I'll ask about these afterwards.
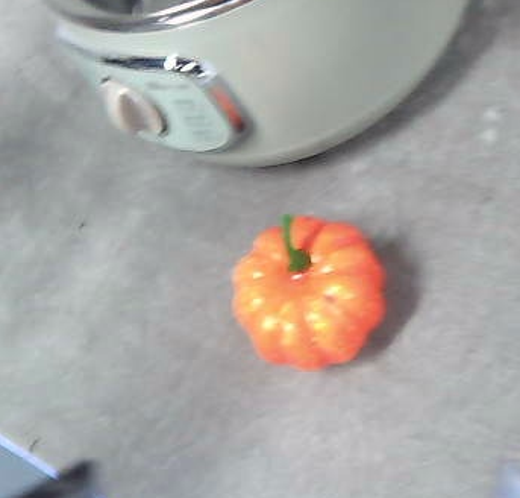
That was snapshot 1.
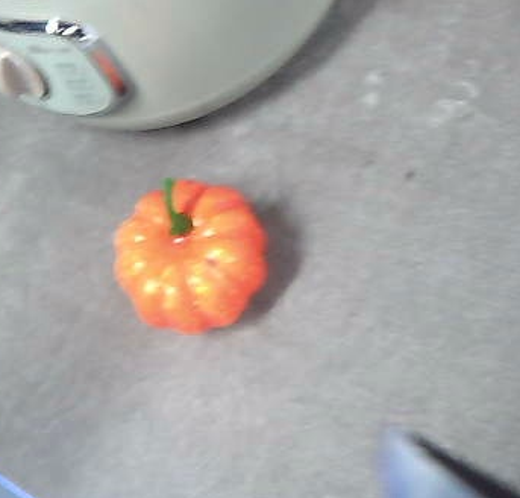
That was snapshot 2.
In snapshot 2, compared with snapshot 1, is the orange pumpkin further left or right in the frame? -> left
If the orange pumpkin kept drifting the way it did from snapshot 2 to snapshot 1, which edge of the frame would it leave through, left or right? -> right
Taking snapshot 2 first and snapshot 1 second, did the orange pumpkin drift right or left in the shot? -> right
